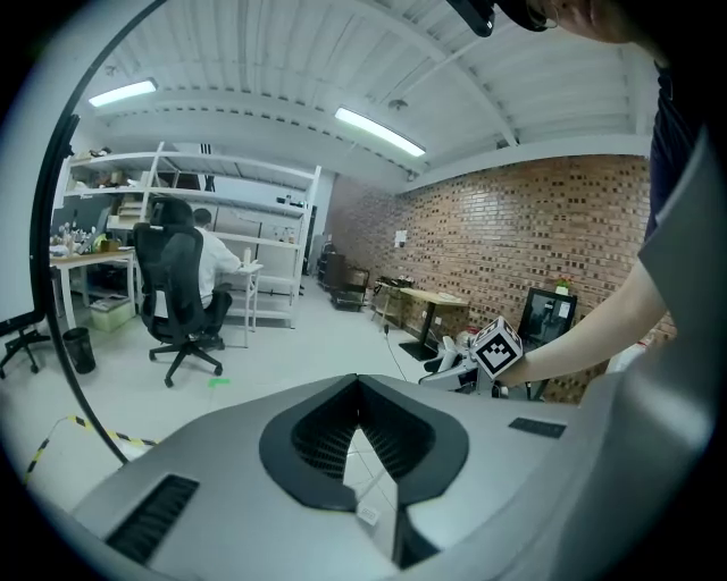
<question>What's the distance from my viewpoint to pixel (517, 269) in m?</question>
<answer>1.4 metres</answer>
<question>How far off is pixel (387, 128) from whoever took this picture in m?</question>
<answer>1.5 metres</answer>
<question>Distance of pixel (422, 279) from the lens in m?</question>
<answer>2.5 metres</answer>
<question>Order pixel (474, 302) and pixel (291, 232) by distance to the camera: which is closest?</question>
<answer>Pixel (474, 302)</answer>
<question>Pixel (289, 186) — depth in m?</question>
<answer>2.1 metres</answer>
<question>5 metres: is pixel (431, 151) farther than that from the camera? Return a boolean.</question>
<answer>False</answer>
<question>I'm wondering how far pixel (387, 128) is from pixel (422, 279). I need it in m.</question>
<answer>2.0 metres</answer>
